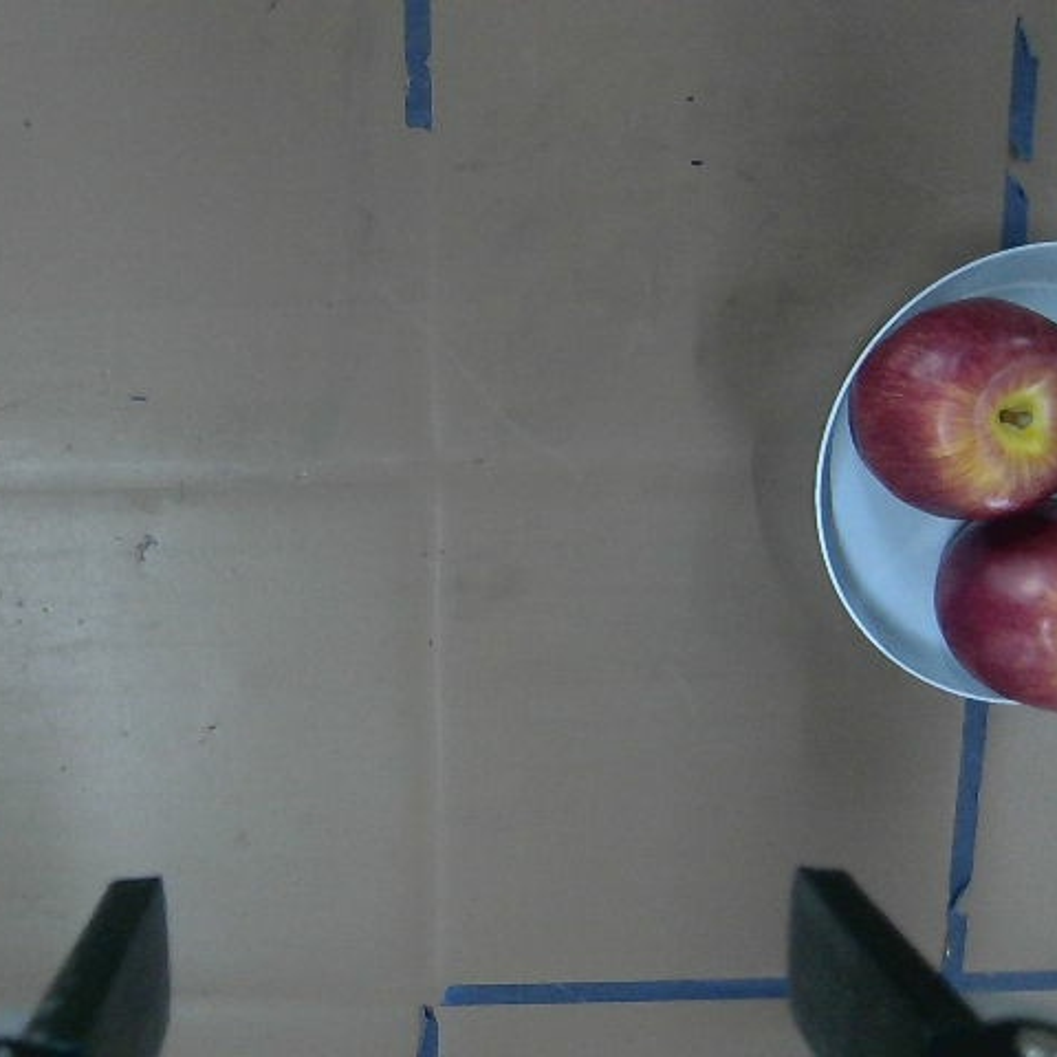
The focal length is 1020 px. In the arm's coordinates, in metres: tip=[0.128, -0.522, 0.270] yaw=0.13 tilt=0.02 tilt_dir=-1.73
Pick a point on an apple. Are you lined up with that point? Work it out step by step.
Apple: at (972, 406)
Going straight down, the gripper lands at: (431, 599)
Offset right in the image ~ 0.182 m
Offset up in the image ~ 0.075 m
Image right, in the arm's axes = (cos(yaw), sin(yaw)) = (cos(0.13), sin(0.13)) = (0.992, 0.130)
Image up, in the arm's axes = (-sin(yaw), cos(yaw)) = (-0.130, 0.992)
Move = offset right * image right + offset up * image up = 0.182 * (0.992, 0.130) + 0.075 * (-0.130, 0.992) = (0.171, 0.098) m
Goal = tip + move = (0.128, -0.522) + (0.171, 0.098) = (0.299, -0.424) m
Distance to move = sqrt(0.171**2 + 0.098**2) = 0.197 m
Lined up (within 0.02 m)? 0.197 >= 0.02, so no
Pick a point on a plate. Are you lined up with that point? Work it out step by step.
Plate: at (884, 545)
Going straight down, the gripper lands at: (431, 599)
Offset right in the image ~ 0.183 m
Offset up in the image ~ 0.020 m
Image right, in the arm's axes = (cos(yaw), sin(yaw)) = (cos(0.13), sin(0.13)) = (0.992, 0.130)
Image up, in the arm's axes = (-sin(yaw), cos(yaw)) = (-0.130, 0.992)
Move = offset right * image right + offset up * image up = 0.183 * (0.992, 0.130) + 0.020 * (-0.130, 0.992) = (0.179, 0.044) m
Goal = tip + move = (0.128, -0.522) + (0.179, 0.044) = (0.307, -0.478) m
Distance to move = sqrt(0.179**2 + 0.044**2) = 0.184 m
Lined up (within 0.02 m)? 0.184 >= 0.02, so no
